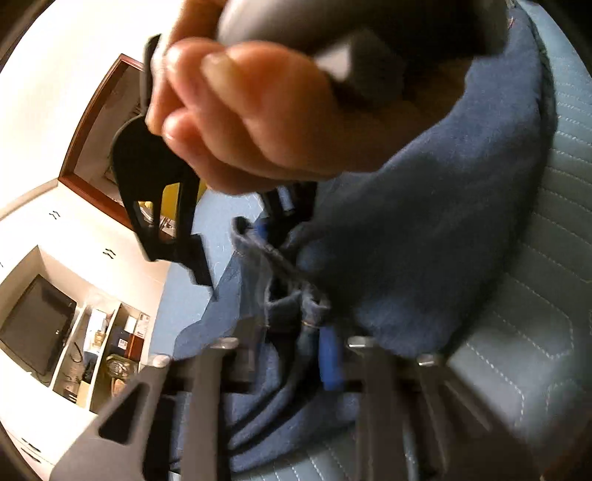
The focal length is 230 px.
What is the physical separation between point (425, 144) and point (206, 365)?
0.577 ft

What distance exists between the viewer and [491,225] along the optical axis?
77mm

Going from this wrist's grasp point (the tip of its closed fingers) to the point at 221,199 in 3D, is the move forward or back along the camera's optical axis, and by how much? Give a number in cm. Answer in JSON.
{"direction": "forward", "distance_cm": 58.3}

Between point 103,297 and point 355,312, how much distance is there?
2130mm

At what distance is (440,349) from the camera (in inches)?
2.92

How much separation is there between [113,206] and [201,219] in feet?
7.04

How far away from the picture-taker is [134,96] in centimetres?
237.3

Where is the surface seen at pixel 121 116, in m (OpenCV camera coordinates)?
(-2.808, -2.045, 2.448)

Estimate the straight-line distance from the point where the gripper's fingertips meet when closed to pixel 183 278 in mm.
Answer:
564

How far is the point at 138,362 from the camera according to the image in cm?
118.1

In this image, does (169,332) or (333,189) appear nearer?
(333,189)

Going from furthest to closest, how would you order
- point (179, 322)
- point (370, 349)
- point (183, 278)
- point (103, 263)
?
point (103, 263) > point (183, 278) > point (179, 322) > point (370, 349)

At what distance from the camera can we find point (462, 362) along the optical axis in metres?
0.06

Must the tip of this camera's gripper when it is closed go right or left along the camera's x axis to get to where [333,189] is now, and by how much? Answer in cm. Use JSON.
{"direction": "right", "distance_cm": 3.3}

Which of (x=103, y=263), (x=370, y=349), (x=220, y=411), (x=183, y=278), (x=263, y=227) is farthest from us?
(x=103, y=263)

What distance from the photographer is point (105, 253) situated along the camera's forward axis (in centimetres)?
169.1

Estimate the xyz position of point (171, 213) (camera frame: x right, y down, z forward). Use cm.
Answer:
(-94.2, -22.9, 154.1)

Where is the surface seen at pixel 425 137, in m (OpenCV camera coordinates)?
(0.092, -0.075, 0.131)

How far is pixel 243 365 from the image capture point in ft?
0.25

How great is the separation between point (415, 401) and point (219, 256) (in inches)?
14.83

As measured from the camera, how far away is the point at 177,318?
1.439 ft

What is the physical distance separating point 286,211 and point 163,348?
0.48 m

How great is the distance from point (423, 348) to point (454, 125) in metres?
0.14

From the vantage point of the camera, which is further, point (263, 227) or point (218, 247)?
point (218, 247)

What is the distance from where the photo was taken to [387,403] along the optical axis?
0.05m

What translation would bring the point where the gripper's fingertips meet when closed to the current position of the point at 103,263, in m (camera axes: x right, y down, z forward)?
(-1.812, 0.154, 1.455)

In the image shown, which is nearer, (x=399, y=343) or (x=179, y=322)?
(x=399, y=343)
